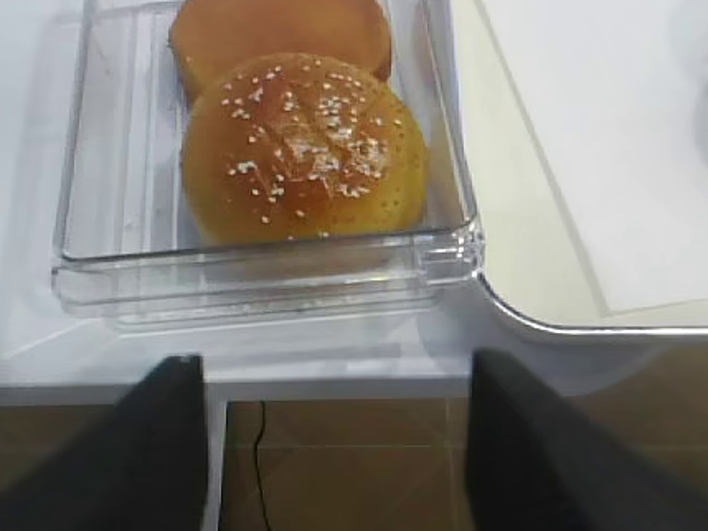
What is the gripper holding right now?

The gripper is not holding anything.

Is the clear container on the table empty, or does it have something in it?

It has bread buns in it.

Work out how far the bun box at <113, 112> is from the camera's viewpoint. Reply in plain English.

Around 13.5 inches.

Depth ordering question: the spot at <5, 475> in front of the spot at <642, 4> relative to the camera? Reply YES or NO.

NO.

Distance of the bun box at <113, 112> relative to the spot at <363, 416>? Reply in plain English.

About 32.7 inches apart.

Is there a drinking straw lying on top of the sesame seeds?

No, there is no straw on the sesame seeds.

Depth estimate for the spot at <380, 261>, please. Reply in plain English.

That's 10.1 inches.

